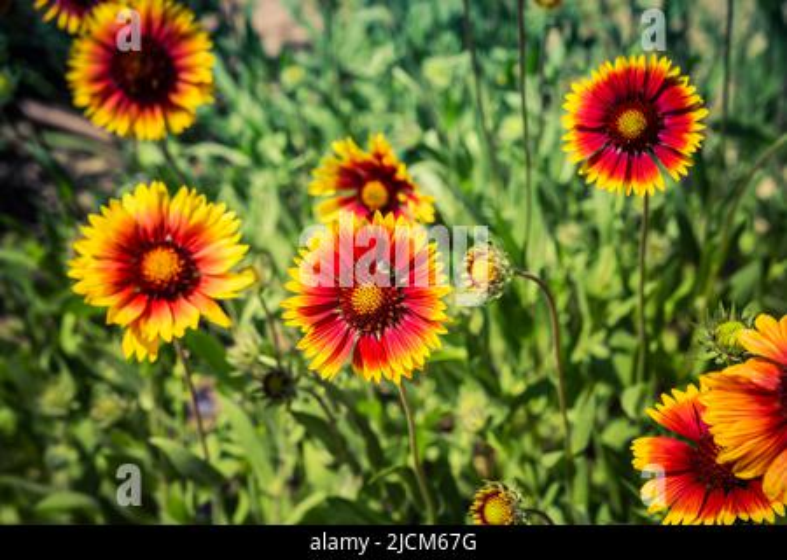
Looking at the picture, what's the actual width of the hairy stem located at 642,293?
0.3 cm
gripper aperture needed for the flower center disc located at 144,72?
2.6 cm
the green stem located at 560,380, width
0.2 cm
Which one is more in the foreground, the green leaf located at 247,440 or the green stem located at 560,380?
The green stem
